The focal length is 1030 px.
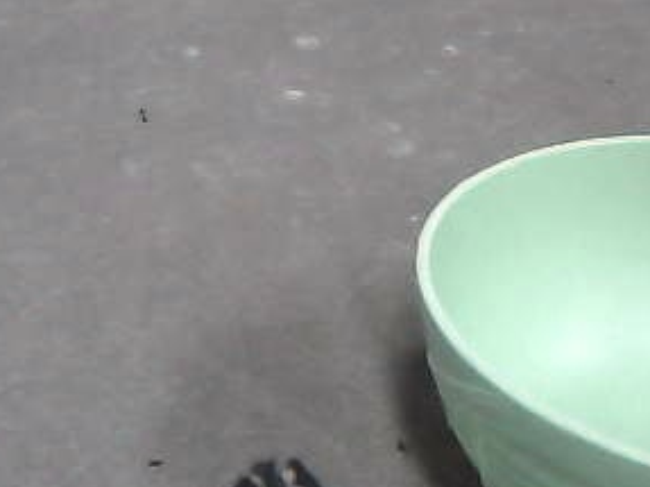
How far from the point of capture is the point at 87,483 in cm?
29.0

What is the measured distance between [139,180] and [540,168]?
0.203 meters

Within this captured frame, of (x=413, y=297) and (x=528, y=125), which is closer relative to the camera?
(x=413, y=297)

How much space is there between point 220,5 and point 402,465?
41.0cm

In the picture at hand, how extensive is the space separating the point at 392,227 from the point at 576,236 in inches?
4.39

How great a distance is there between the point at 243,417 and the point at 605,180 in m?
0.130

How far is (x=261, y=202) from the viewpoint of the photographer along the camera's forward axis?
430 mm

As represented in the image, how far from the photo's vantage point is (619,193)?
311 mm

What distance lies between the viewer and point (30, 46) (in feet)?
1.920

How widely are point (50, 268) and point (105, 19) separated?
27.7 cm

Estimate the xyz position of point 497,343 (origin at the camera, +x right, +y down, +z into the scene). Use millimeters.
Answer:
(49, 29, 297)

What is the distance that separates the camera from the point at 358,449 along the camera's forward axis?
0.998 ft

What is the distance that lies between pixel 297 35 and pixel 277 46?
0.020 meters

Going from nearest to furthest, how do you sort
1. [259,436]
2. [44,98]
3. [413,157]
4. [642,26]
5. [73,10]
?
[259,436]
[413,157]
[44,98]
[642,26]
[73,10]

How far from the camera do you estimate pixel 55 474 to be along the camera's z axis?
29.3 cm

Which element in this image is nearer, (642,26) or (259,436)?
(259,436)

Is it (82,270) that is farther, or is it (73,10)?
(73,10)

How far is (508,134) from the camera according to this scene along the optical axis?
1.584 ft

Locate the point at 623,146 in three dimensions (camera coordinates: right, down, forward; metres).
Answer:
(0.087, -0.028, 0.308)

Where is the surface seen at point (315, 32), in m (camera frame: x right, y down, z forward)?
(-0.005, -0.121, 0.599)

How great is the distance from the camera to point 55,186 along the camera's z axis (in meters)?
0.442

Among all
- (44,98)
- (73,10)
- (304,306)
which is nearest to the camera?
(304,306)

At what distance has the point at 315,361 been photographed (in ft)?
1.112
